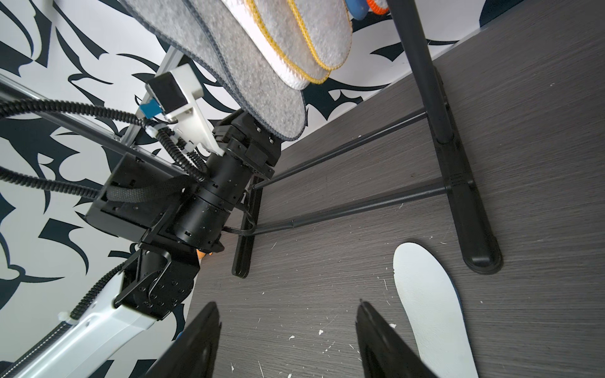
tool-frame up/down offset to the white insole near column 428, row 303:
Down by 18.3cm.
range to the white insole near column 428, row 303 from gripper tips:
30.4cm.
